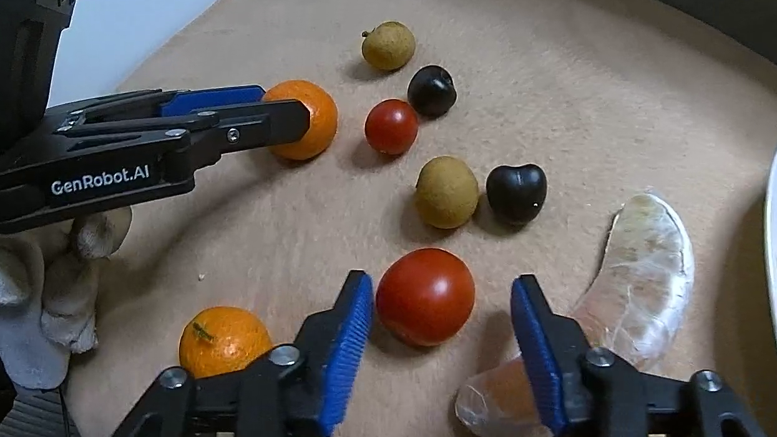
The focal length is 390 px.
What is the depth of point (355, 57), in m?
0.221
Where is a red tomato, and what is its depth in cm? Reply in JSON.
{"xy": [425, 297], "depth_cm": 11.3}
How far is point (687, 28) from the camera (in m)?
0.205
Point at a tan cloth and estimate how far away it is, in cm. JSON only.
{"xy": [581, 77], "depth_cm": 18.8}
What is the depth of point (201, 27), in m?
0.288
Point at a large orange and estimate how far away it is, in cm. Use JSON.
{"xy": [321, 108], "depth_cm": 17.5}
